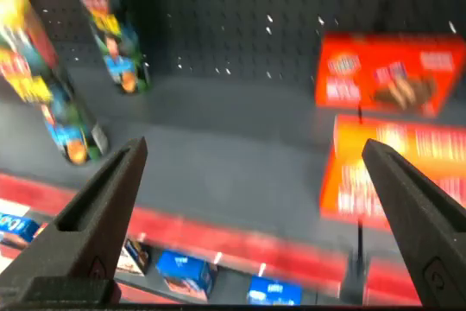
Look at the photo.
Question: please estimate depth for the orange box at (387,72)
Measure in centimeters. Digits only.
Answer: 40.3

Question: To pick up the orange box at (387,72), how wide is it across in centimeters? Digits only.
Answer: 10.9

